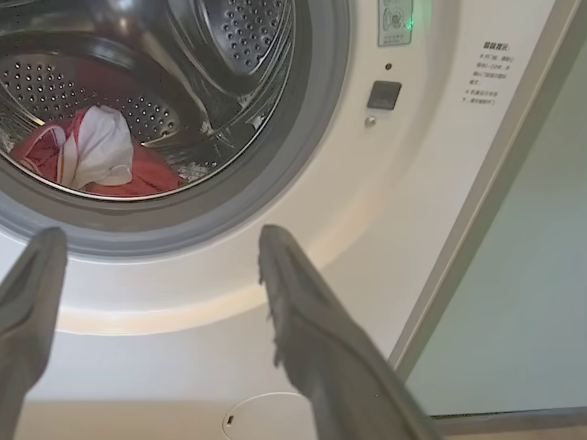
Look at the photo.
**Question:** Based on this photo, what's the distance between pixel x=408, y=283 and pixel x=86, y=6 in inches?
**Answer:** 20.6in

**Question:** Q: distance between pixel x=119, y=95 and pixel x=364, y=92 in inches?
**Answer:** 16.4in

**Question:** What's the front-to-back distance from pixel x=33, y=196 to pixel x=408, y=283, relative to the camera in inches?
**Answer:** 4.8in

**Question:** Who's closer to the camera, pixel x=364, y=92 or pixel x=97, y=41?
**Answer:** Pixel x=364, y=92

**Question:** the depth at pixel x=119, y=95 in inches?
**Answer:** 26.4in

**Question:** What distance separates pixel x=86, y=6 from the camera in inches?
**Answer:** 23.7in

